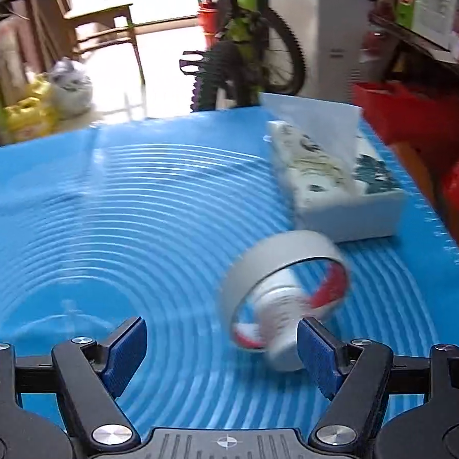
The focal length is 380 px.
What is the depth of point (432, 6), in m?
0.682
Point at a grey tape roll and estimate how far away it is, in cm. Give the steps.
Position in the image: (275, 253)
Edges: (219, 301), (331, 241)
Size in pixels = sqrt((331 - 219)^2 + (301 - 241)^2) = 127 px
Physical size ≈ 7.0 cm
Depth = focal length * physical size / size in pixels = 380 * 7.0 / 127 = 20.9 cm
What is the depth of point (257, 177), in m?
0.383
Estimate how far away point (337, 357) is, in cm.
9.6
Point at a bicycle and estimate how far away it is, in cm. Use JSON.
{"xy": [255, 56], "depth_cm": 79.6}
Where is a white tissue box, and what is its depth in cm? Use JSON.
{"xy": [334, 203], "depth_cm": 27.6}
